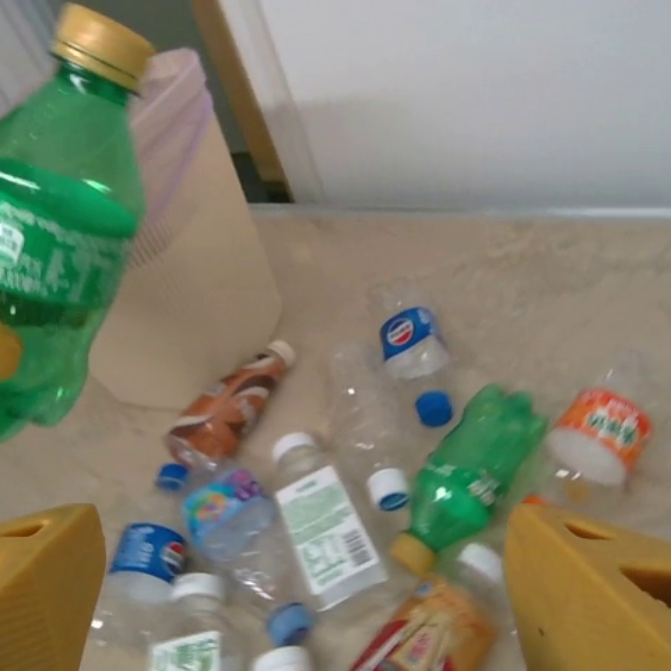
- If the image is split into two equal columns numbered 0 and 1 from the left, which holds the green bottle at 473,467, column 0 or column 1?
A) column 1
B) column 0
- A)
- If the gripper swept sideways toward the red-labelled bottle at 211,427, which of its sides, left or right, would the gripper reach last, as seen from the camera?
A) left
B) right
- A)
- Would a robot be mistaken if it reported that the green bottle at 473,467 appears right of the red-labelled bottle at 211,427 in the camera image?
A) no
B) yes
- A)
